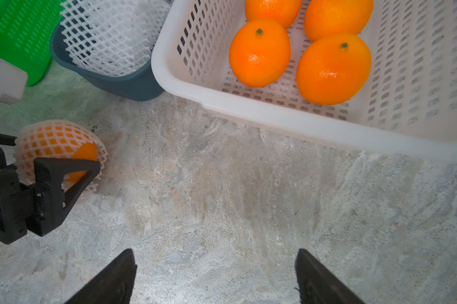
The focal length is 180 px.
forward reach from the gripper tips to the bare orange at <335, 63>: 15 cm
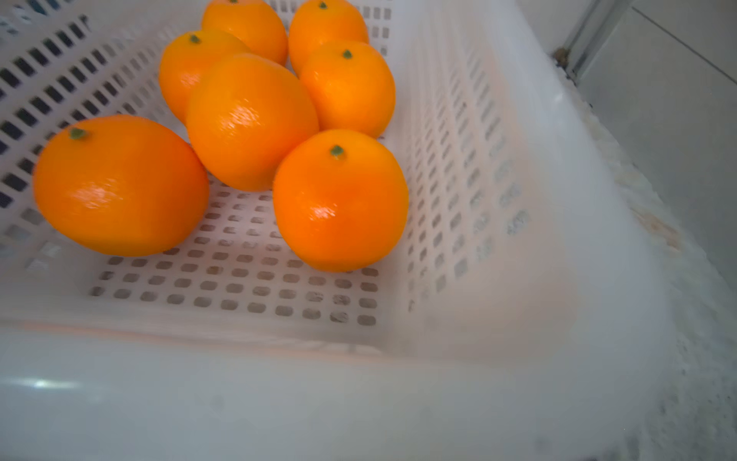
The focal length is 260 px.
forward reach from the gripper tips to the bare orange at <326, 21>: 20 cm
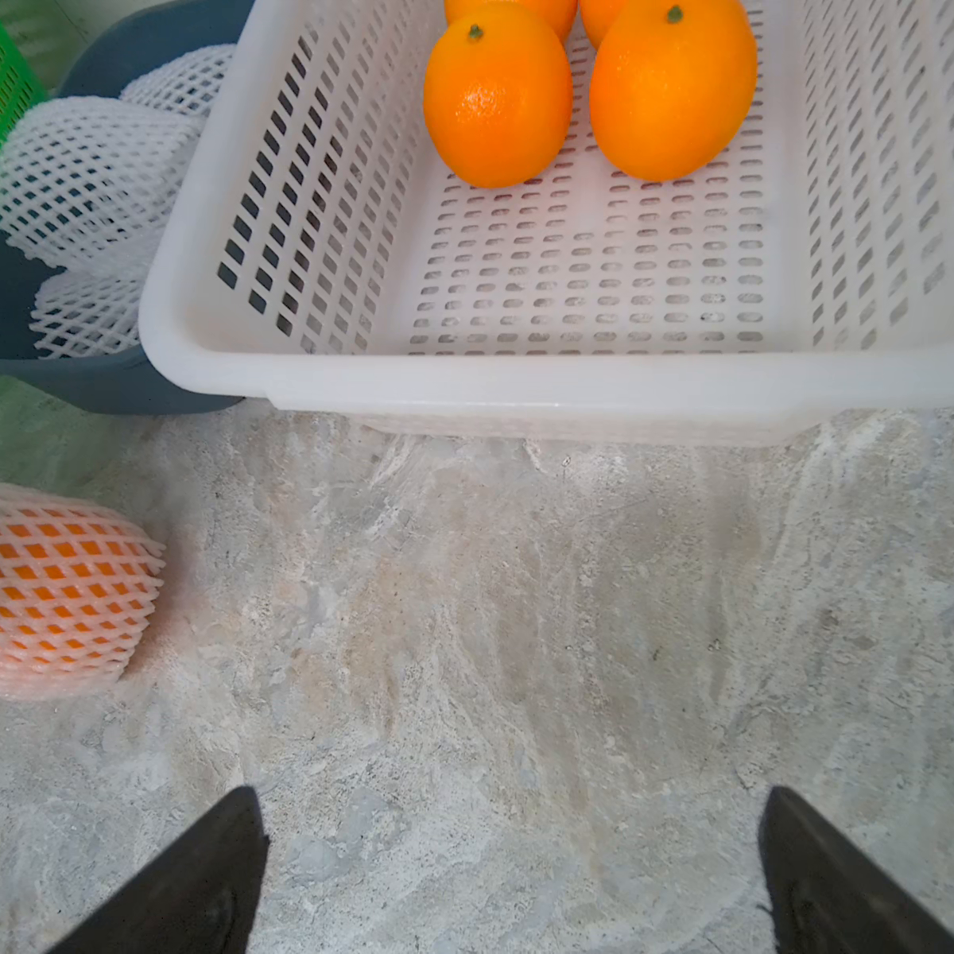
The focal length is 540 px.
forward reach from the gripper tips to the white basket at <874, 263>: 14 cm
